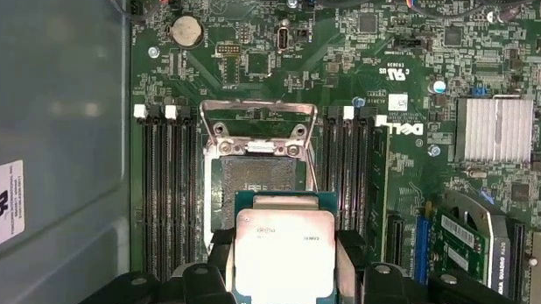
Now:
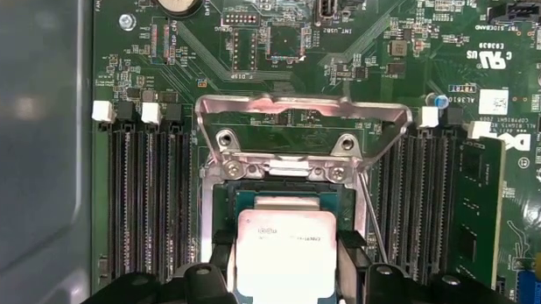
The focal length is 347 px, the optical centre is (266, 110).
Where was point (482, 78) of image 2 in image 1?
[390, 86]
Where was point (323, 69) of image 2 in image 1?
[283, 82]
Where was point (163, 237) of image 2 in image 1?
[178, 195]
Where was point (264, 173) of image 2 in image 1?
[245, 150]
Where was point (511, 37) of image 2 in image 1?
[409, 59]
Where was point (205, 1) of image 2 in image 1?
[204, 37]
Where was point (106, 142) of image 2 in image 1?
[141, 131]
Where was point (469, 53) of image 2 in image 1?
[381, 69]
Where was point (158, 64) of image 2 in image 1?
[174, 79]
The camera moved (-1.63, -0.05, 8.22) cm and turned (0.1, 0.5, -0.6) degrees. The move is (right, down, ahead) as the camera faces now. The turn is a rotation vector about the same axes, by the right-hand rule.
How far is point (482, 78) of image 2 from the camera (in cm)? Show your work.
Match in image 1: (390, 86)
Lens distortion: small
With the camera's turn undone = (390, 86) rotated by (-0.1, -0.5, 0.6) degrees = (387, 88)
Disparity in x = 387 - 482 = -95 px
Pixels from centre = 387 - 266 = 121 px
Depth = (focal length * move right - pixels from centre * move ahead) / disparity = (347 * (-1.63) - 121 * 8.22) / (-95) = (-565.61 - 994.62) / (-95) = -1560.23 / (-95) = 16.4 cm
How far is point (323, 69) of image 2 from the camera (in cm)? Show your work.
Match in image 1: (283, 82)
Lens distortion: small
With the camera's turn undone = (283, 82) rotated by (-0.1, -0.5, 0.6) degrees = (280, 83)
Disparity in x = 280 - 323 = -43 px
Pixels from centre = 280 - 266 = 14 px
Depth = (focal length * move right - pixels from centre * move ahead) / disparity = (347 * (-1.63) - 14 * 8.22) / (-43) = (-565.61 - 115.08) / (-43) = -680.69 / (-43) = 15.8 cm
